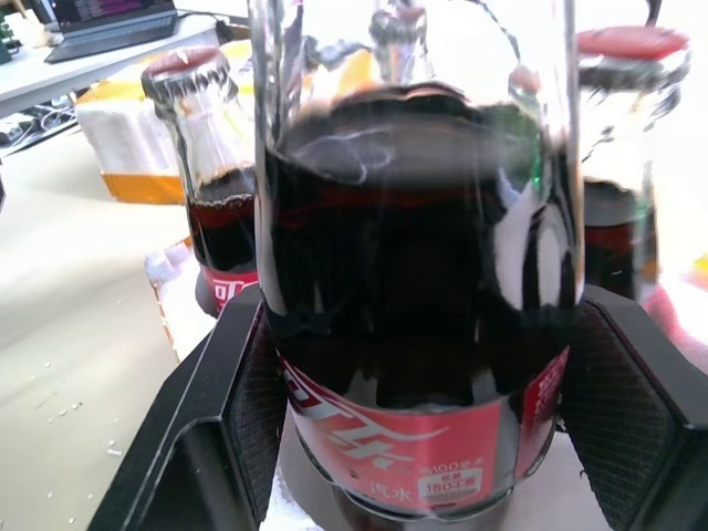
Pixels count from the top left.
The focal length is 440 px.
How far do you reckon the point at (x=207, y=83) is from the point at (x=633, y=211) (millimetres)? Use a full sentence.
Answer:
The distance separating the point at (x=207, y=83) and the point at (x=633, y=211) is roughly 123 millimetres.
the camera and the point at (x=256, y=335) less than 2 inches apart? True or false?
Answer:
false
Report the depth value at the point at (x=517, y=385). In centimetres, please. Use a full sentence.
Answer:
In this image, the depth of the point at (x=517, y=385) is roughly 6.1 centimetres.
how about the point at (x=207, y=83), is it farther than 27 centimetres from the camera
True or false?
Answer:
false
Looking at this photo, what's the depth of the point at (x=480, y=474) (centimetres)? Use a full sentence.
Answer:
Seen from the camera, the point at (x=480, y=474) lies at a depth of 6.7 centimetres.
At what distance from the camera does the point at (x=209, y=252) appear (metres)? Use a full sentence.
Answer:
The point at (x=209, y=252) sits 0.162 metres from the camera.
